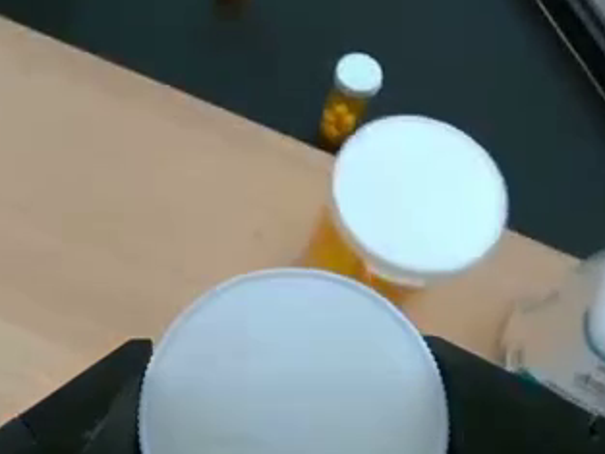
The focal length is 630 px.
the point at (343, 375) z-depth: 0.091 m
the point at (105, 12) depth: 0.435 m
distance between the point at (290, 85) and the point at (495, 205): 0.289 m
